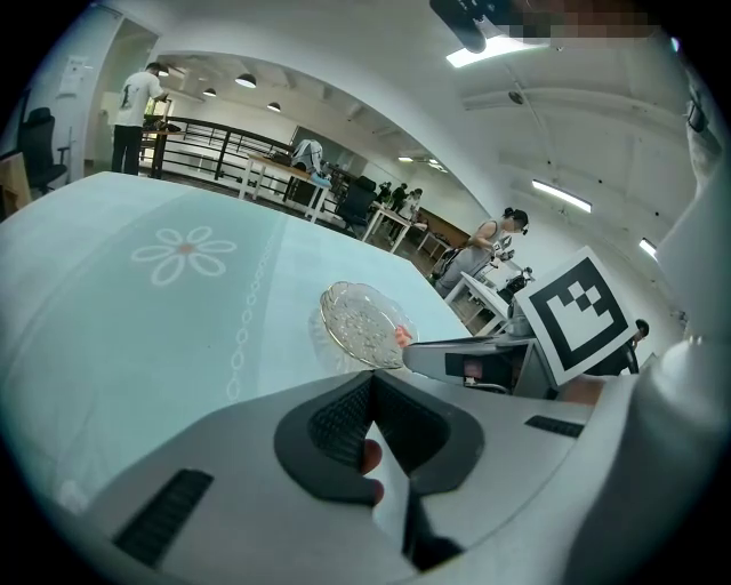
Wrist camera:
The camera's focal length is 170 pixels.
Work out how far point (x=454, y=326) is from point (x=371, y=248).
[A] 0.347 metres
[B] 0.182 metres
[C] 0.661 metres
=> A
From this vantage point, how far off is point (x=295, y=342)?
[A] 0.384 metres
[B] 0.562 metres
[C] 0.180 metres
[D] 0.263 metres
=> C
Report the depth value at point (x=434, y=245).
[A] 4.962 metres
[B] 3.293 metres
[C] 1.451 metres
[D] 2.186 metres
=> A
